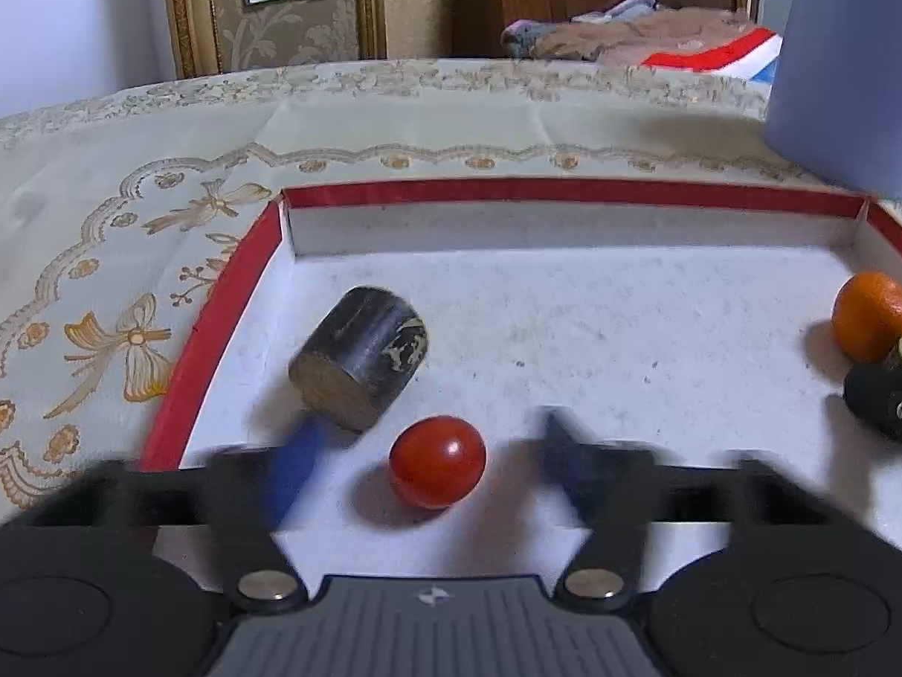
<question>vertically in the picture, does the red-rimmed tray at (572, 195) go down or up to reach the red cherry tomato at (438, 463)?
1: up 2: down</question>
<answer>2: down</answer>
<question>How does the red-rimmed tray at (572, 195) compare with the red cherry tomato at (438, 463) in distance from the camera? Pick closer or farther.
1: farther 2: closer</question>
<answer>1: farther</answer>
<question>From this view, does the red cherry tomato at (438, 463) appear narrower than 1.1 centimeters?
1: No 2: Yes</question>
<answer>1: No</answer>
